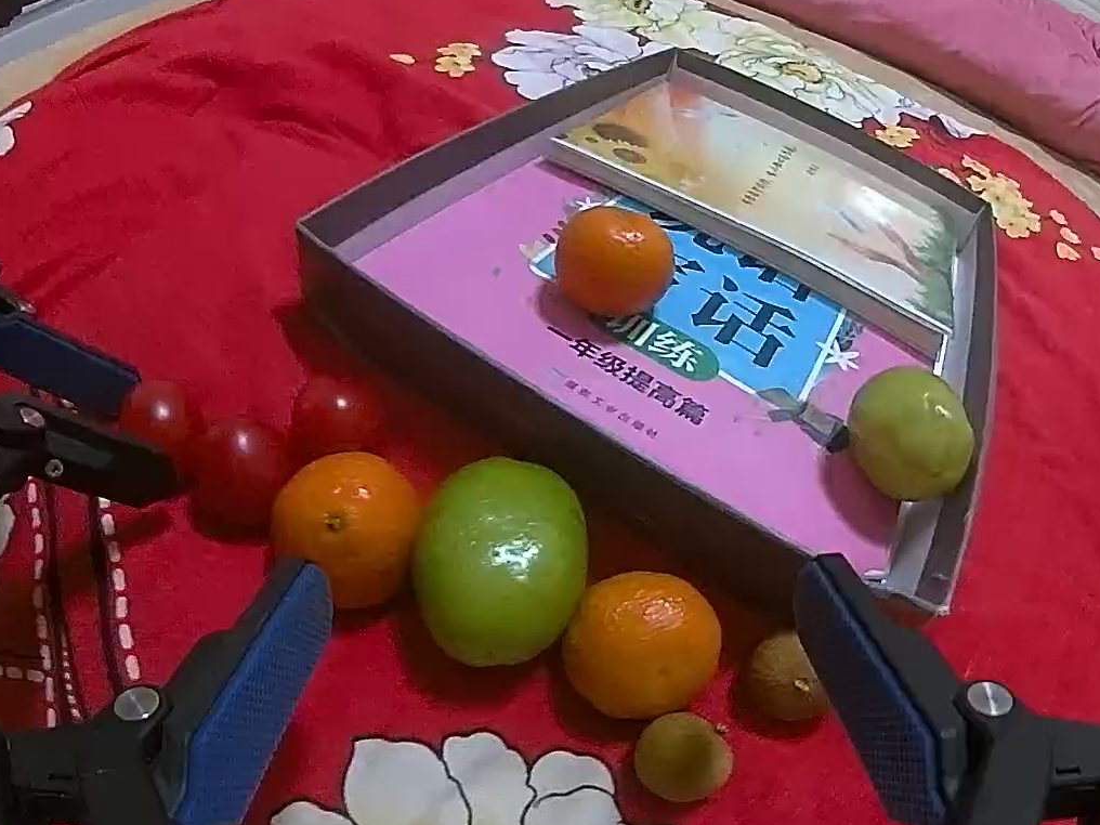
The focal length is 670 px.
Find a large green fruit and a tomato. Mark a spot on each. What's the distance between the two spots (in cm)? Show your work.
Large green fruit: at (499, 559), depth ≈ 14.5 cm
Tomato: at (240, 456), depth ≈ 16.3 cm
Difference in the image plane ≈ 7.5 cm
Depth difference = 16.3 - 14.5 = 1.8 cm
Distance = √(difference in the image plane² + depth difference²) = √(7.5² + 1.8²) = 7.7 cm
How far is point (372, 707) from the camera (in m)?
0.142
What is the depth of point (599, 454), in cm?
16.9
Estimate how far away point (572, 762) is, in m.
0.140
